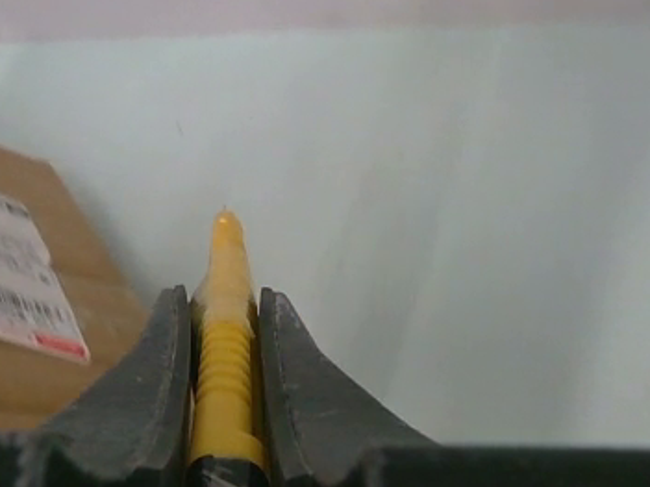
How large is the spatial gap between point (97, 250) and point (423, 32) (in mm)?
216

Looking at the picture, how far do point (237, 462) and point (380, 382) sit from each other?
9.03 inches

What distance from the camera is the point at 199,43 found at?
489mm

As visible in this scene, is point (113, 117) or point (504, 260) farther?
point (113, 117)

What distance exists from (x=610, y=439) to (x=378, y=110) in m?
0.200

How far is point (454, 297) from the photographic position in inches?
12.58

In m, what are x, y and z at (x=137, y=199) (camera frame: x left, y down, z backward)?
(0.115, -0.027, -0.437)

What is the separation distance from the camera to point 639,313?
11.24 inches

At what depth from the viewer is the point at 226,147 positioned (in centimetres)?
42.6

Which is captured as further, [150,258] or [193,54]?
[193,54]

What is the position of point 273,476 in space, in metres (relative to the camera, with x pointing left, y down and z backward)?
(0.006, 0.025, -0.080)

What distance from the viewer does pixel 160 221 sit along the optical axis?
0.418 meters

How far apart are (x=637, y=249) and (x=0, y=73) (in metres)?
0.510

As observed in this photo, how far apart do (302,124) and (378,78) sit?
0.160 ft

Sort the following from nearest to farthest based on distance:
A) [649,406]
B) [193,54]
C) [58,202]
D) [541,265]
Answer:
[649,406] < [541,265] < [58,202] < [193,54]

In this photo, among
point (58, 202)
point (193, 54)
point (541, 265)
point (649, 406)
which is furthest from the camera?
point (193, 54)

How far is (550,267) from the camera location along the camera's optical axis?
309 mm

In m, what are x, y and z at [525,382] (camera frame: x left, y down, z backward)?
(-0.076, 0.053, -0.290)

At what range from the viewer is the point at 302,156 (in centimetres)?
39.7

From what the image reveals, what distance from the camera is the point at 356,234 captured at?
0.357m

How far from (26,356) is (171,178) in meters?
0.194

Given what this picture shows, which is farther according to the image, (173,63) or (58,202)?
(173,63)

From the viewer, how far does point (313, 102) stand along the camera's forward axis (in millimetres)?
415
